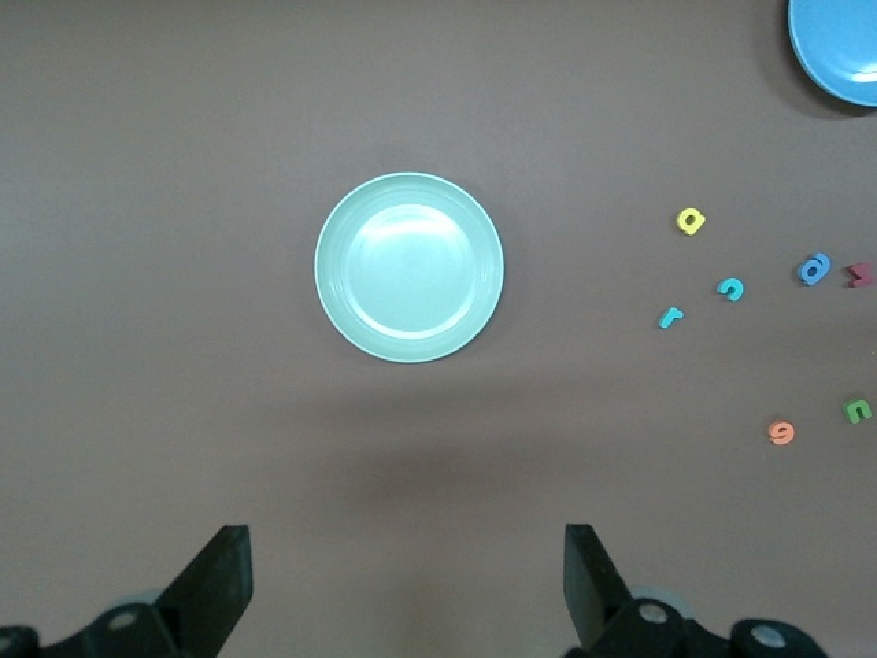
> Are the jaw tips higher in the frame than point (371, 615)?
Yes.
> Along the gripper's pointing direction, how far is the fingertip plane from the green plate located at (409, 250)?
It's 41.8 centimetres.
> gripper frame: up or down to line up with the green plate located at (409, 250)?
Go up.
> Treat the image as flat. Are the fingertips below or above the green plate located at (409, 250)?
The fingertips appear below the green plate located at (409, 250) in the image.
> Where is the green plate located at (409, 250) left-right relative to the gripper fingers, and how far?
2.7 centimetres to the left or so.
